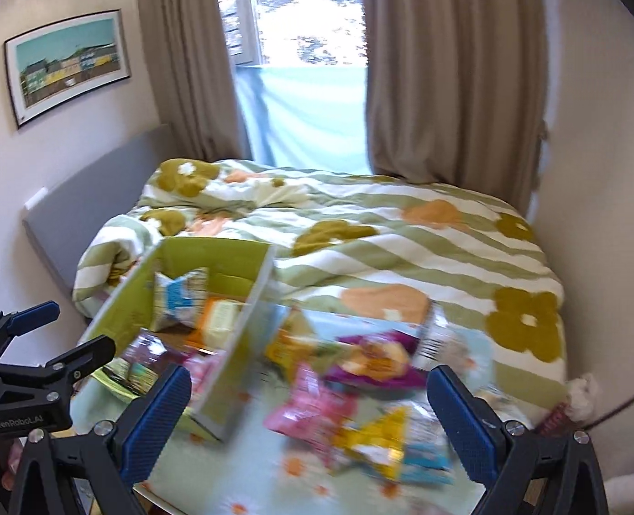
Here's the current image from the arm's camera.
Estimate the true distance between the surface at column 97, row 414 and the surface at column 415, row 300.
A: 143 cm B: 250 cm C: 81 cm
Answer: C
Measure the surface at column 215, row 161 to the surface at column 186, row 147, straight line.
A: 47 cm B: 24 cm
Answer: B
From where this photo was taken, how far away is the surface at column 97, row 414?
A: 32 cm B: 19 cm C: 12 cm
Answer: A
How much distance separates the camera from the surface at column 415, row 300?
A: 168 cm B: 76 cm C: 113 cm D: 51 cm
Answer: B
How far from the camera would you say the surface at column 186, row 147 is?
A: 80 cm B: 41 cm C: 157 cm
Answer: C
